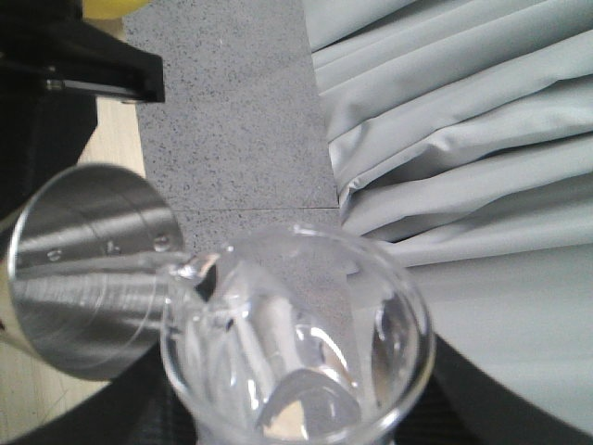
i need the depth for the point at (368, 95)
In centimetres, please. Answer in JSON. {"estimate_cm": 54.5}
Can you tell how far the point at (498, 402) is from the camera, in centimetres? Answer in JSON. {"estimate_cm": 7.1}
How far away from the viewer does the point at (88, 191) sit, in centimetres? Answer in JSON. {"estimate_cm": 10.1}
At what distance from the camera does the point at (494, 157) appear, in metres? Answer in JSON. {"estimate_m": 0.479}
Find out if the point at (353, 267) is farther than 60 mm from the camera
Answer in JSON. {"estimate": true}
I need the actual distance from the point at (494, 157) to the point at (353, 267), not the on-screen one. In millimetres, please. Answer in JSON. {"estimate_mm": 423}
